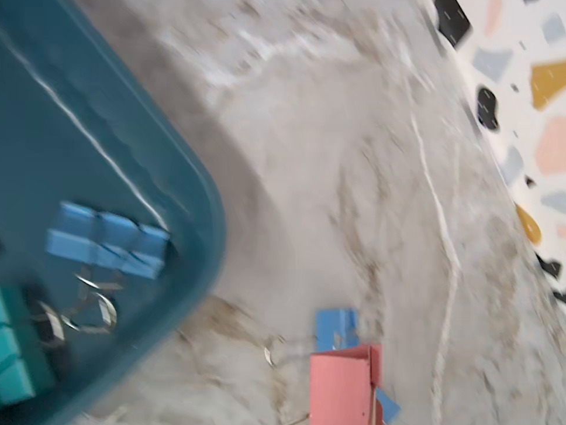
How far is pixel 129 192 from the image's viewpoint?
262mm

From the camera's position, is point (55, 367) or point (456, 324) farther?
point (456, 324)

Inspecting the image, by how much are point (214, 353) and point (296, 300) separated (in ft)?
0.209

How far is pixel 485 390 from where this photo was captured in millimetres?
333

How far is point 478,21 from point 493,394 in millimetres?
360

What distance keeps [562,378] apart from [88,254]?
0.470 metres

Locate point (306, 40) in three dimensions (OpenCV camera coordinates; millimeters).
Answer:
(23, -129, 342)

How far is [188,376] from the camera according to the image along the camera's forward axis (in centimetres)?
24.9

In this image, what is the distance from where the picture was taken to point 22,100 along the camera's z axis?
0.255 m

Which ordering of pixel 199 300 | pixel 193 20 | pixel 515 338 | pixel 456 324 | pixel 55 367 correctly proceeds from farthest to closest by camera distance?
pixel 515 338
pixel 456 324
pixel 193 20
pixel 55 367
pixel 199 300

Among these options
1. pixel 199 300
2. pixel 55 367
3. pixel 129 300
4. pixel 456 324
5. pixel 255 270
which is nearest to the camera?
pixel 199 300

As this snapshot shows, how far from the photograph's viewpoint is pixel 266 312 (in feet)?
0.903

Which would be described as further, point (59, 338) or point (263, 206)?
point (263, 206)

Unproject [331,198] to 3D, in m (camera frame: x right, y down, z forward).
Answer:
(0.041, -0.010, 0.317)

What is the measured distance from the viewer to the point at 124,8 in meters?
0.291

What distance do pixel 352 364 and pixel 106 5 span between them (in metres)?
0.270

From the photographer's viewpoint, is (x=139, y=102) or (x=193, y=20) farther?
(x=193, y=20)

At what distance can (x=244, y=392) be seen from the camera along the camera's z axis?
257 mm

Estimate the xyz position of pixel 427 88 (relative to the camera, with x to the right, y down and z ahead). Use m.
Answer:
(0.147, -0.116, 0.390)

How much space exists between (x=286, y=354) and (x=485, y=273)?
0.227m

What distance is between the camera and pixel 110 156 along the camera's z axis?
26.2cm

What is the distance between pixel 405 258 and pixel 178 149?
0.206 metres

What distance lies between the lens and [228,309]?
0.268 m
